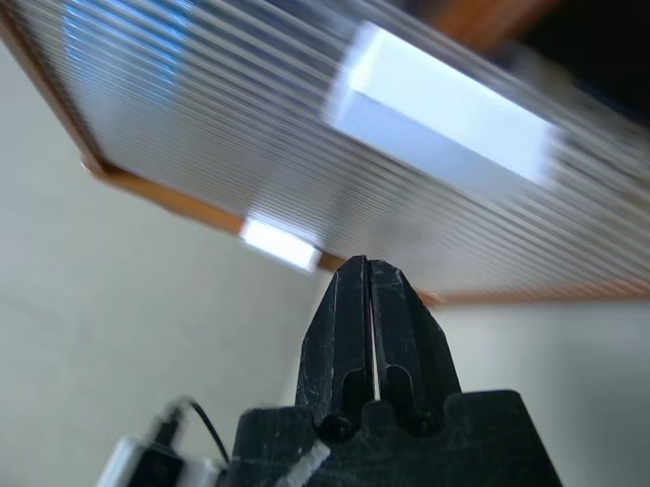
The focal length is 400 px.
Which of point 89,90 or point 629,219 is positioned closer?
point 629,219

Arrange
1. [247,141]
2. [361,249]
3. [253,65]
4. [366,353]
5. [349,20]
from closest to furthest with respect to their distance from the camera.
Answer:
[366,353] < [349,20] < [253,65] < [247,141] < [361,249]

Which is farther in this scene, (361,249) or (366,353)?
(361,249)

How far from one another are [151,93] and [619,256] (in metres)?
0.221

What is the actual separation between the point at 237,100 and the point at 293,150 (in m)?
0.035

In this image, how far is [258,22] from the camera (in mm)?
122

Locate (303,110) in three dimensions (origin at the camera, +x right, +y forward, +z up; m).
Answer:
(-0.008, 0.157, 0.052)

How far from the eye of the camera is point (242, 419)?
6.2cm

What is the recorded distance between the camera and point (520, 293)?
0.244 m

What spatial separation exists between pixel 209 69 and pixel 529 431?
0.155 meters

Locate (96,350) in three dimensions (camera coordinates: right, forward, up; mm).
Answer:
(-393, 684, -188)

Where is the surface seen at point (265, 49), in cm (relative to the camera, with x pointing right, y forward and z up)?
(-1.9, 13.2, 6.4)

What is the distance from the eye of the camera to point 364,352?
0.230 feet

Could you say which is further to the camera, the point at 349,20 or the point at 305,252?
the point at 305,252

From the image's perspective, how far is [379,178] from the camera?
18.5cm

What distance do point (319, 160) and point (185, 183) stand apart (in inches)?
5.57

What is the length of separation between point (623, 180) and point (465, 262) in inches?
4.50

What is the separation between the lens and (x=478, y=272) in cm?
24.1

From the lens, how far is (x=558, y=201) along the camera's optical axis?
149 mm

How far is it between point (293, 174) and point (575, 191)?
0.129 metres

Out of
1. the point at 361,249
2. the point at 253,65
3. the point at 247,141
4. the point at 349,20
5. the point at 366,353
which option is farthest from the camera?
the point at 361,249

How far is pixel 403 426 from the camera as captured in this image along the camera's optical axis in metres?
0.063

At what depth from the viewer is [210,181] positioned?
272 mm
